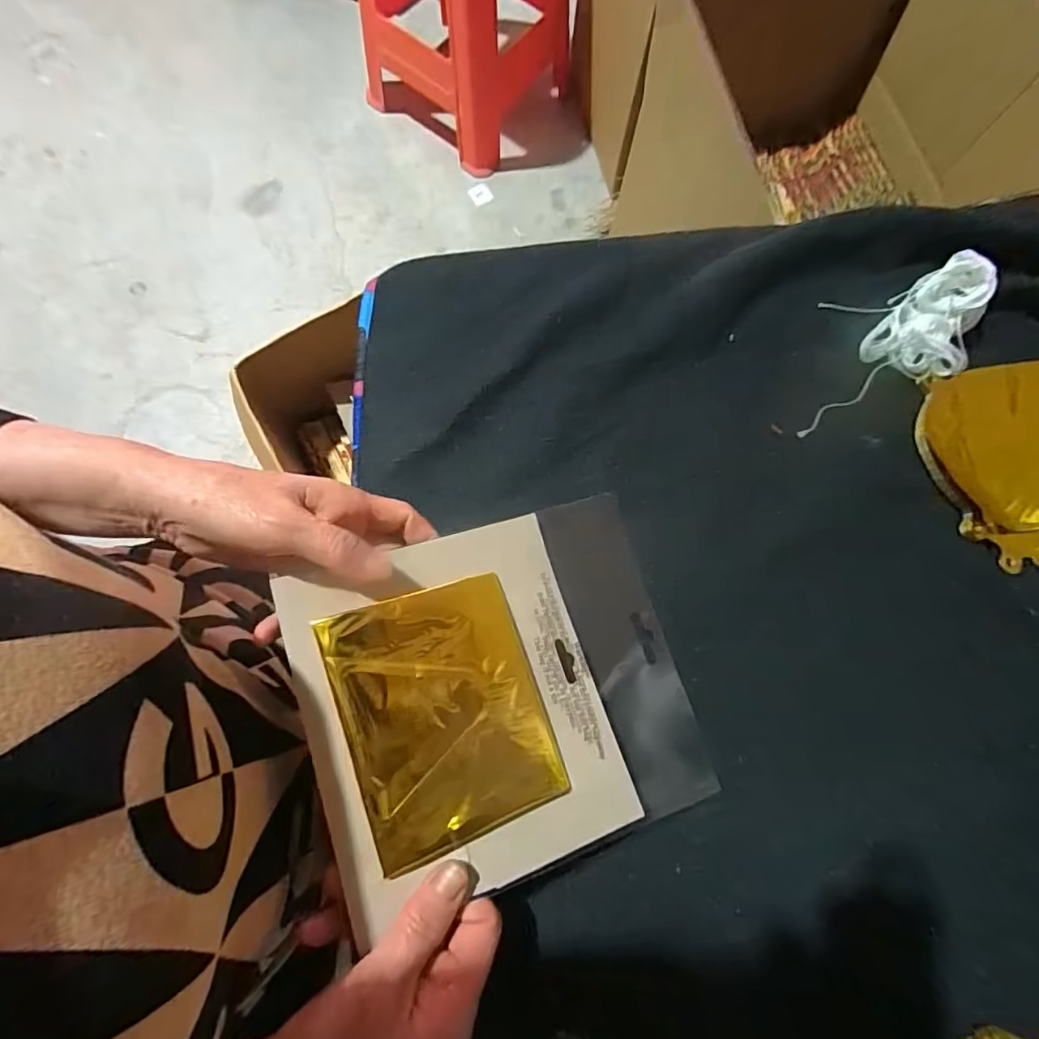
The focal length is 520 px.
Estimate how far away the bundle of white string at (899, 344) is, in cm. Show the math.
Endpoints: (797, 437), (993, 263)
True size: about 18.6 cm
Size in pixels = sqrt((993 - 797)^2 + (437 - 263)^2) = 262 px
Depth = focal length * true size / size in pixels = 520 * 18.6 / 262 = 36.9 cm
